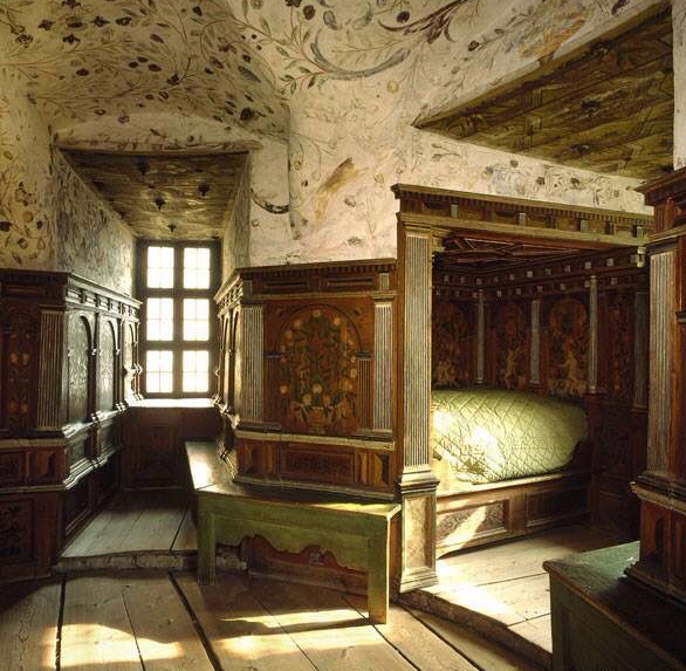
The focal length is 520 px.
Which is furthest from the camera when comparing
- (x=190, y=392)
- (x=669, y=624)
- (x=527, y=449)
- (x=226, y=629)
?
(x=190, y=392)

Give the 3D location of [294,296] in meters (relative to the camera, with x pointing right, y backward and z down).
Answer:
(-0.34, -3.57, -0.27)

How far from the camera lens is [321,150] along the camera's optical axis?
362 cm

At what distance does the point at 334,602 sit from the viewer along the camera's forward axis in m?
3.34

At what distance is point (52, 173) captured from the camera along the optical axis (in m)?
4.24

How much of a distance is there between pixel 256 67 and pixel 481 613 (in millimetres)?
3716

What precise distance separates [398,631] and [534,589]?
968 millimetres

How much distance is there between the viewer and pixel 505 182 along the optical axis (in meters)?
3.69

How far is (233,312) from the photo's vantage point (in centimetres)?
433

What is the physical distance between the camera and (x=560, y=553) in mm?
3968

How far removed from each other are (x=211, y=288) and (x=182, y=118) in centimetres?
309

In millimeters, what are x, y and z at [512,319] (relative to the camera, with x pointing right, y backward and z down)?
(2051, -6289, -198)

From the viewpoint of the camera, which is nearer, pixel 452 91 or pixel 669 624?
pixel 669 624

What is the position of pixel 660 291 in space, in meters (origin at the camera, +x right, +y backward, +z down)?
(1.23, -2.01, -0.17)

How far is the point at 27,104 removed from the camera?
12.7ft

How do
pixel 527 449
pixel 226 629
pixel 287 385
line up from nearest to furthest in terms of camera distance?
1. pixel 226 629
2. pixel 287 385
3. pixel 527 449

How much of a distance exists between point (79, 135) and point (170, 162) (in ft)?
2.47

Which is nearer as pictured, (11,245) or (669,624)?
(669,624)

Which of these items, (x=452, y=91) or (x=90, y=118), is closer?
(x=452, y=91)

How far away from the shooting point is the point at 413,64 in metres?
3.29

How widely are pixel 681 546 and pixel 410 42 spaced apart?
119 inches

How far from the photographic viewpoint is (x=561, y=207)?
365 cm

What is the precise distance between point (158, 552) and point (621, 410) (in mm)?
4100
